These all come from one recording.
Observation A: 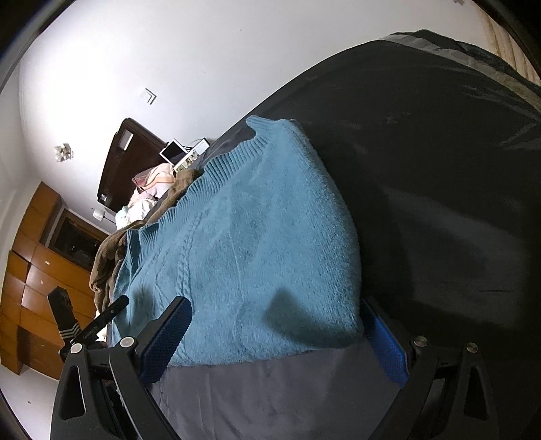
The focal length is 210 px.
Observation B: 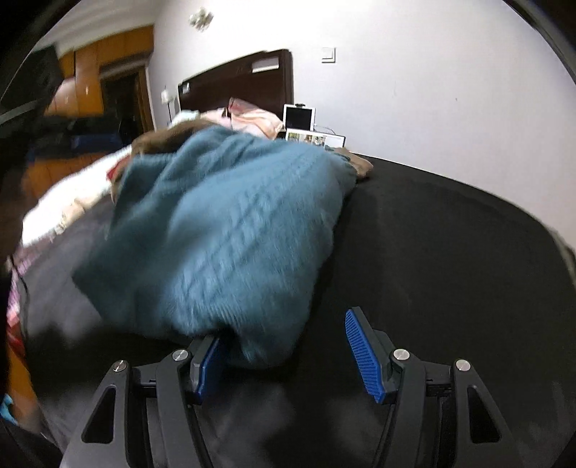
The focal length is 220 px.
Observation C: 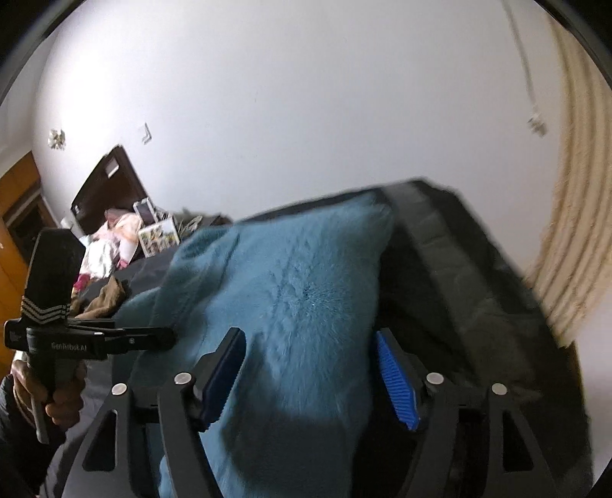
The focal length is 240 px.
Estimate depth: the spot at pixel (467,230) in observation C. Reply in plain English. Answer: From the lens, the spot at pixel (467,230) in observation C is about 24.0 cm away.
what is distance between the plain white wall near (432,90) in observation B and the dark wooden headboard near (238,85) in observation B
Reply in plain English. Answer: The plain white wall near (432,90) in observation B and the dark wooden headboard near (238,85) in observation B are 129.1 cm apart.
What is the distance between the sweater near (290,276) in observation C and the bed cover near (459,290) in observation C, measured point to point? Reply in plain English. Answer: The segment joining the sweater near (290,276) in observation C and the bed cover near (459,290) in observation C has a length of 16.0 cm.
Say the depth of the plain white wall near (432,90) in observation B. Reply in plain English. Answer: The plain white wall near (432,90) in observation B lies at roughly 60.6 cm from the camera.
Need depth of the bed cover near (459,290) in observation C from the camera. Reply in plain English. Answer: The range from the camera to the bed cover near (459,290) in observation C is 18.9 cm.
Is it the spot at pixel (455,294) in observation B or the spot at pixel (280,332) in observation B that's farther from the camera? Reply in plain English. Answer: As for the spot at pixel (455,294) in observation B and the spot at pixel (280,332) in observation B, the farther away is the spot at pixel (455,294) in observation B.
